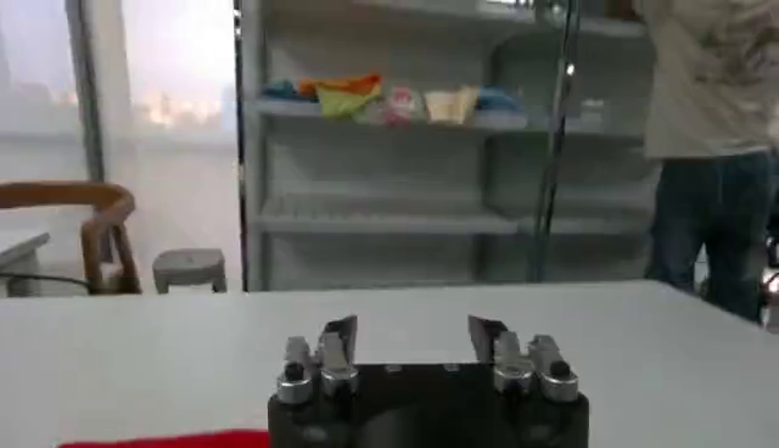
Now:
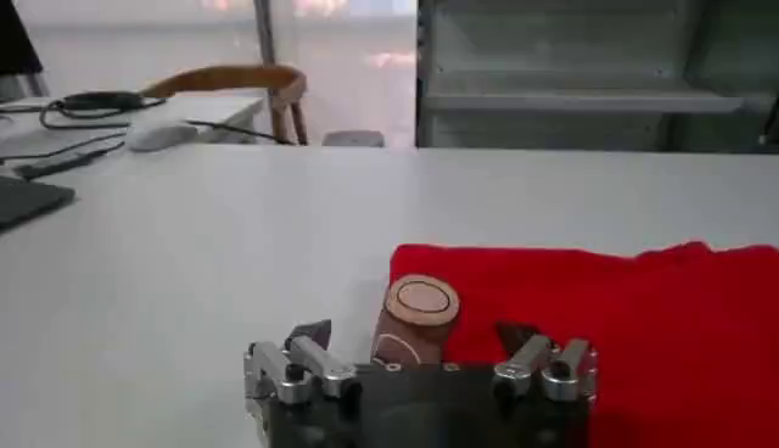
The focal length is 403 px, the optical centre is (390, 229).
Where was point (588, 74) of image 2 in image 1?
[408, 198]
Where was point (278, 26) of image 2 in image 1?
[107, 144]
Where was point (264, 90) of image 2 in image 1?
[86, 207]
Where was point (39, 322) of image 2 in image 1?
out of view
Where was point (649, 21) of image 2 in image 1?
[450, 158]
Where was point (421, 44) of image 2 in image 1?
[242, 176]
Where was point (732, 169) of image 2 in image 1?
[465, 302]
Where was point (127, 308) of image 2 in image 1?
out of view
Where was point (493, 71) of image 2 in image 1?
[327, 194]
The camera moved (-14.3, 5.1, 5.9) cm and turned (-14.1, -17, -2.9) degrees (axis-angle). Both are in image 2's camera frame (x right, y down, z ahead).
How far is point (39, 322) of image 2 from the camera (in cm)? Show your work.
Same point in image 1: out of view, so can't triangulate
Depth by eye: about 27.2 cm
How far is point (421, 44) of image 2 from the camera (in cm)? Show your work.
Same point in image 1: (242, 176)
Lens distortion: small
Without the rotation = (242, 176) rotated by (14.1, 17, 2.9) degrees = (368, 71)
Parallax in x = 368 - 421 = -53 px
Pixels from centre = 368 - 390 = -22 px
Depth = (focal length * move right - pixels from centre * move ahead) / parallax = (403 * (-14.3) - (-22) * 5.9) / (-53) = (-5762.9 - (-129.8)) / (-53) = -5633.1 / (-53) = 106.3 cm
